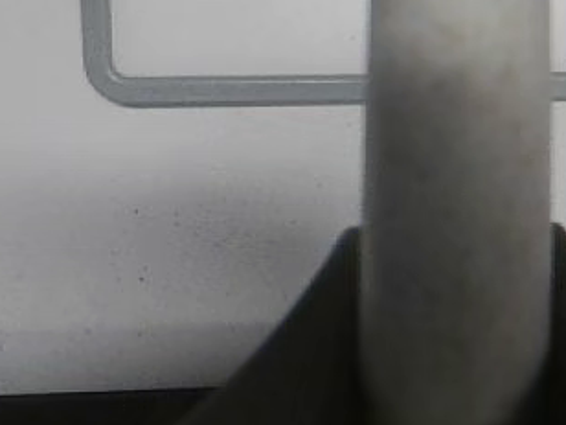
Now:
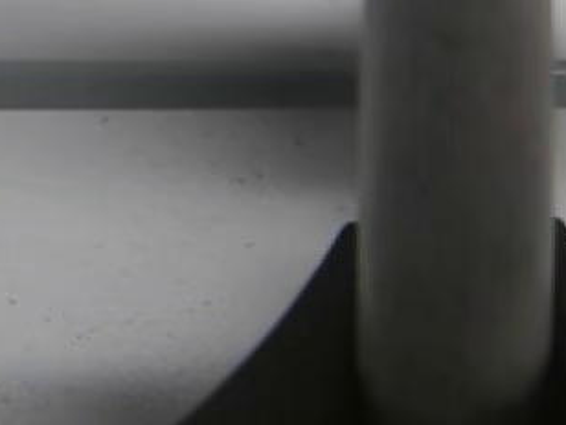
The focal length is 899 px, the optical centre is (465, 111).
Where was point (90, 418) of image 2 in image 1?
[229, 295]
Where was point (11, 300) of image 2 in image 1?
[186, 222]
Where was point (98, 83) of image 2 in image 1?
[253, 89]
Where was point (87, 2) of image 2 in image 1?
[250, 44]
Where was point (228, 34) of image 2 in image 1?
[327, 60]
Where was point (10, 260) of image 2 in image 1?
[187, 197]
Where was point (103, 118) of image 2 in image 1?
[249, 111]
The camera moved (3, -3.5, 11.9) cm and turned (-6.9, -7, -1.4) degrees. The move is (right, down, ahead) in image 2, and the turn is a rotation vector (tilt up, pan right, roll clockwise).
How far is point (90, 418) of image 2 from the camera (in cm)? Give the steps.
Match in image 1: (229, 295)
Lens distortion: small
Without the rotation = (229, 295) rotated by (6.9, 7, 1.4) degrees = (343, 177)
Shift in x = 343 − 90 = 253 px
Pixels from centre = 343 − 465 = -122 px
Depth = (focal length × move right − pixels from centre × move ahead) ÷ shift = (899 × 3 − (-122) × 11.9) ÷ 253 = (2697 − (-1451.8)) ÷ 253 = 4148.8 ÷ 253 = 16.4 cm
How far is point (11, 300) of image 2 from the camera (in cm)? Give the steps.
Match in image 1: (186, 222)
Lens distortion: too large to triangulate
Estimated depth ≈ 15.8 cm
